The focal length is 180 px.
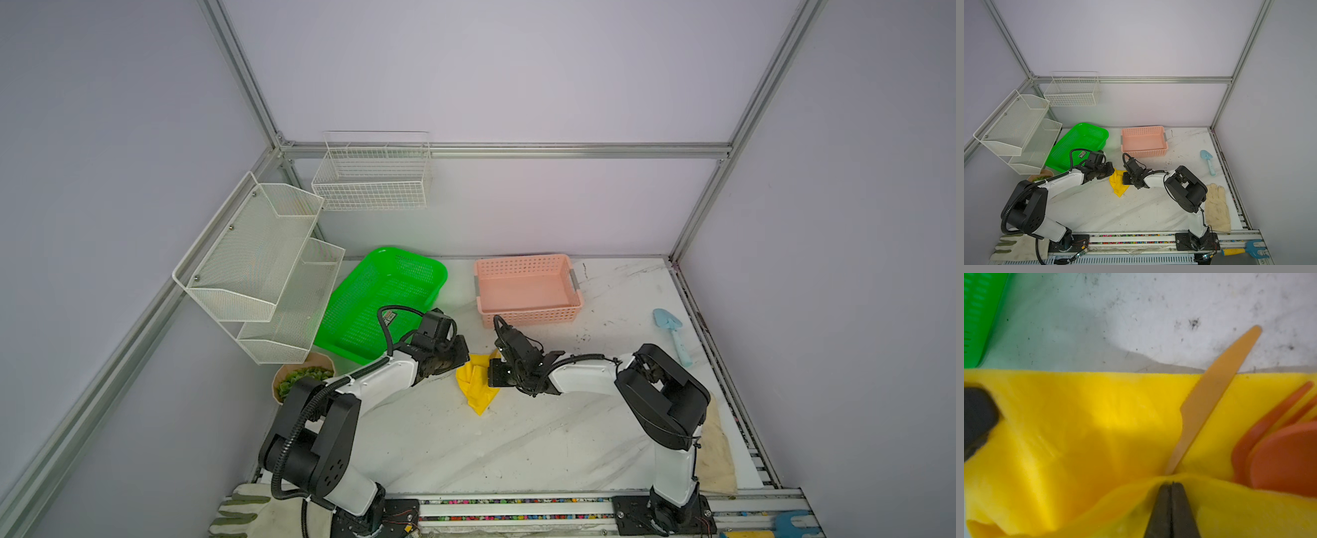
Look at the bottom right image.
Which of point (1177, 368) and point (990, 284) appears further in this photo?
point (990, 284)

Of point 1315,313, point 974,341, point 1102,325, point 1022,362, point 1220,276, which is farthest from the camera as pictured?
point 974,341

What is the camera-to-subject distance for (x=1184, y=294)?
0.321 feet

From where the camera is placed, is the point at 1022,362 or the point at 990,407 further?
the point at 1022,362

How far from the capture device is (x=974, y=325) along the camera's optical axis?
21.3cm

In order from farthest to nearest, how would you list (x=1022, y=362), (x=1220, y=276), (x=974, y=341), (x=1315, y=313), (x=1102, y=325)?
(x=974, y=341) → (x=1022, y=362) → (x=1102, y=325) → (x=1220, y=276) → (x=1315, y=313)

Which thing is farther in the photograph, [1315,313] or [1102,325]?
[1102,325]

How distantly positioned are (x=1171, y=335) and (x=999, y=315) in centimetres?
22.0

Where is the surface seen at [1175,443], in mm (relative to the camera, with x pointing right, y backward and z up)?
(19, -99, -19)

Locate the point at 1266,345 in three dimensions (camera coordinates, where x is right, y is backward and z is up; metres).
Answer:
(0.058, -0.075, 0.026)

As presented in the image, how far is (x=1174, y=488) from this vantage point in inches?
3.49

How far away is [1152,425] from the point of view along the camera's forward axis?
0.106m

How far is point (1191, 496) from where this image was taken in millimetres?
88

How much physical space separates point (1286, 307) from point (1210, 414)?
0.057 metres

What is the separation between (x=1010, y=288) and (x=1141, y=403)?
210mm

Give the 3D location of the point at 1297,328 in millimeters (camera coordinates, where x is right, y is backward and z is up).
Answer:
(69, -68, 31)

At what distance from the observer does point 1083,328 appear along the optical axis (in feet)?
0.480

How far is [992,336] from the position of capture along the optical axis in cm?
23.5

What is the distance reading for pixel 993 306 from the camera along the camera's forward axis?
8.40 inches

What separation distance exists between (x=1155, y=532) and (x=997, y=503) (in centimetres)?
8.7

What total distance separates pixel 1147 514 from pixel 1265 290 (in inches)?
4.79

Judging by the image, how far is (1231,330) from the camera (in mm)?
84
